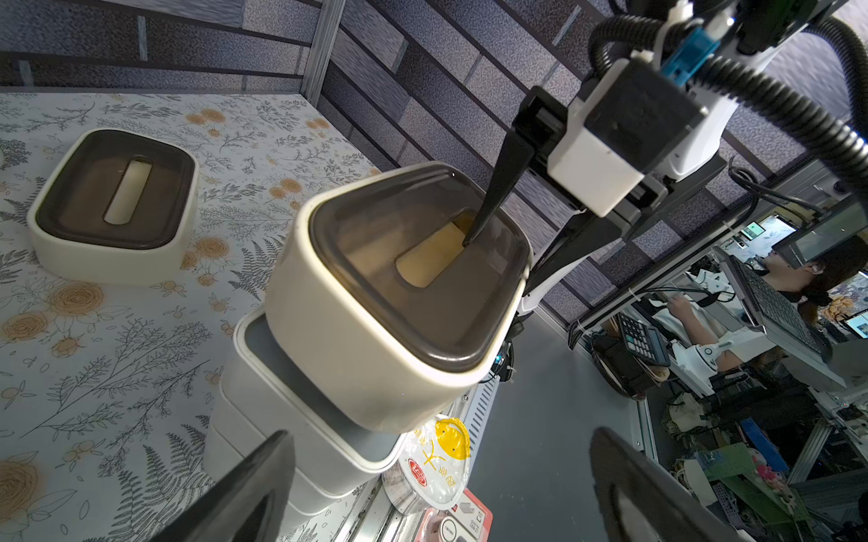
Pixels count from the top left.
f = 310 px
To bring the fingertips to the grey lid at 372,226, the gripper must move 36mm left, 32mm up and 95mm forward.
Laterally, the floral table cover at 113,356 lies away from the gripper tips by 343mm left.
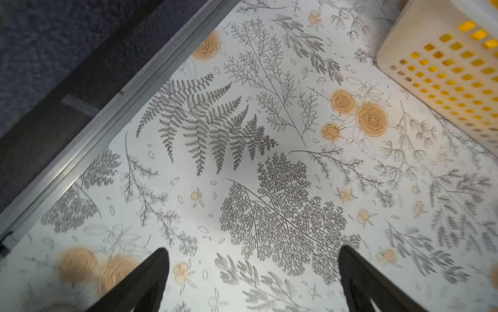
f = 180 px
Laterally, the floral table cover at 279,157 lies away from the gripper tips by 30mm right.
